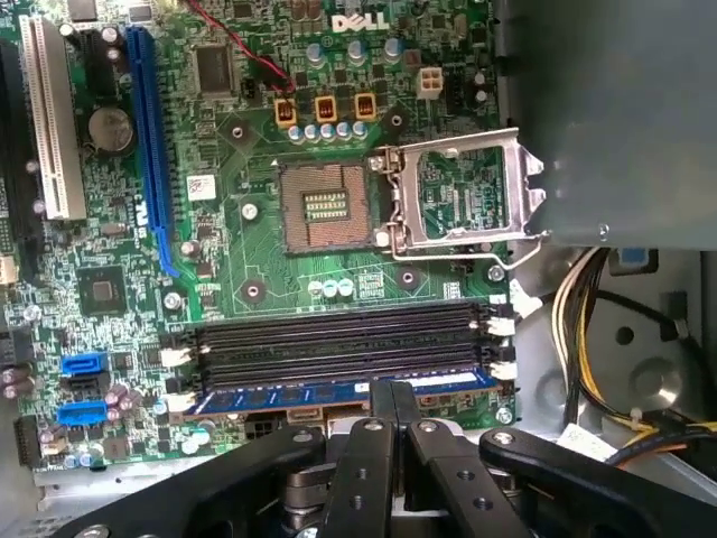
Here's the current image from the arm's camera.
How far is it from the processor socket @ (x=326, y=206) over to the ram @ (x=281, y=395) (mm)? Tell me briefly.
Around 90 mm, point to point.
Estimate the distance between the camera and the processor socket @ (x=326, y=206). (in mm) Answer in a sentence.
It's about 211 mm away.
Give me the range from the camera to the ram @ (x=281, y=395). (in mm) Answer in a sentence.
The depth is 200 mm.
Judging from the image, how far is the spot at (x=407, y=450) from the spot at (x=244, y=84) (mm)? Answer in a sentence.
That's roughly 169 mm.
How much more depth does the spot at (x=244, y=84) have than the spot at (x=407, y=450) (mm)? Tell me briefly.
by 83 mm
